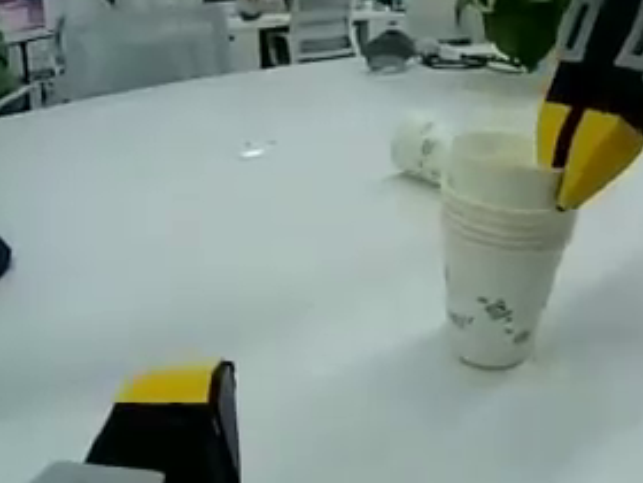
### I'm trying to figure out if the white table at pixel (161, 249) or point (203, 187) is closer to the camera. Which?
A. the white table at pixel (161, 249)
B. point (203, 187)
A

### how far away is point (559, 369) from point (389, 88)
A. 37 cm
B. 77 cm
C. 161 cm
B

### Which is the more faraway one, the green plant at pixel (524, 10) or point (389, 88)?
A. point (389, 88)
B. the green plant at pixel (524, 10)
A

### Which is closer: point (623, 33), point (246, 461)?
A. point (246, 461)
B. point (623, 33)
B

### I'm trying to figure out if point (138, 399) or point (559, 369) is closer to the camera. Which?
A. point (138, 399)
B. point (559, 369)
A

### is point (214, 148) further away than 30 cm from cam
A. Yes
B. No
A

